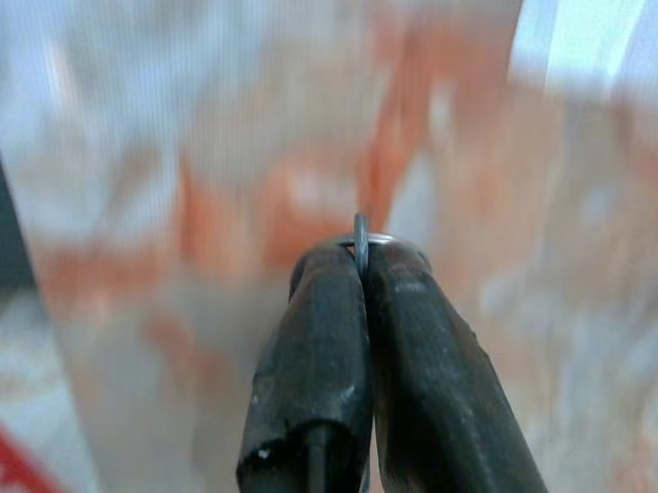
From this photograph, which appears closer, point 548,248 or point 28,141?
point 28,141

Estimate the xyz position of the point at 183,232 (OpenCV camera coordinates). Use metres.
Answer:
(-0.046, -0.003, 0.130)

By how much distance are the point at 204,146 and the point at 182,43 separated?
0.090ft

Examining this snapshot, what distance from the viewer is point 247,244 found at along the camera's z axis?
0.135m

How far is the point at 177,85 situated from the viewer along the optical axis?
0.112 meters

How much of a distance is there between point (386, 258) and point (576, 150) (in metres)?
0.095

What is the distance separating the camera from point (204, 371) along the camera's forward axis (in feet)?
0.494

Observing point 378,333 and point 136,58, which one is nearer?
point 378,333

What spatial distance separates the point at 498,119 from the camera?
127 millimetres

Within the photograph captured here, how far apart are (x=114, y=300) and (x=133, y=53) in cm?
7.7

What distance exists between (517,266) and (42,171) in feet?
0.518

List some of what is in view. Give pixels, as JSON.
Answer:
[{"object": "thin metal key ring", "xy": [361, 237]}]

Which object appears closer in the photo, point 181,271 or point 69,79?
point 69,79

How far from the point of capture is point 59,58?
0.343 feet

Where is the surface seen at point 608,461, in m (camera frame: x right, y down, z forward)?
(0.151, 0.118, 0.220)

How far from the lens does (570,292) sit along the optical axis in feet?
0.534

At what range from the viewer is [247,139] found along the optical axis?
0.120 meters

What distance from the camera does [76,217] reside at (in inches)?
4.85
